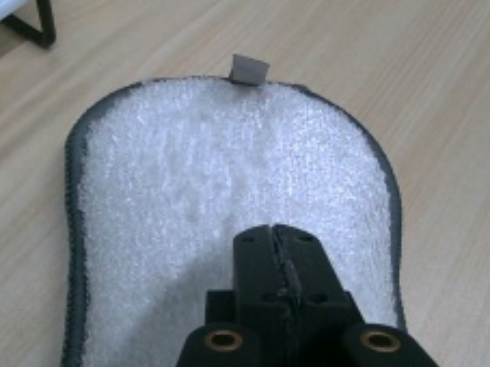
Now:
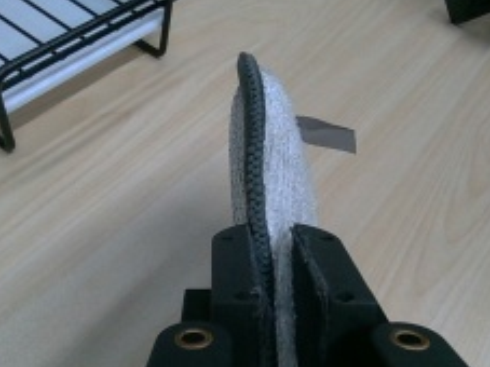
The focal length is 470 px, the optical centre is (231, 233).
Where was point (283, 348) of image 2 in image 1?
moved
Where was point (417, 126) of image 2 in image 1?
[484, 131]
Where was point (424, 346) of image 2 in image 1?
on the gripper
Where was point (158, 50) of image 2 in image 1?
[43, 35]
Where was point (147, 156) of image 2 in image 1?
[17, 255]
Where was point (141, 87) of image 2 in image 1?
[14, 110]
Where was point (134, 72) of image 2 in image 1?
[4, 80]
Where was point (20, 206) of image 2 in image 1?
out of view
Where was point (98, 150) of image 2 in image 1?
out of view
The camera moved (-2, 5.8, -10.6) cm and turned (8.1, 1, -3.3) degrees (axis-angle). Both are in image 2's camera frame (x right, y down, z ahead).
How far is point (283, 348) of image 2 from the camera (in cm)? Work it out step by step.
Same point in image 1: it moved, so can't triangulate
Depth by eye ~ 9.2 cm
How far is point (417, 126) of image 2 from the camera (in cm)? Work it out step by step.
Same point in image 1: (484, 131)
Lens distortion: small
Corrected for the turn = (484, 131) rotated by (-8.1, -1, 3.3) degrees = (472, 214)
Parallax in y = 214 - 126 = 88 px
Pixels from centre = 214 - 233 = -19 px
Depth = (focal length * move down - pixels from centre * move ahead) / parallax = (470 * 5.8 - (-19) * (-10.6)) / 88 = (2726 - 201.4) / 88 = 2524.6 / 88 = 28.7 cm
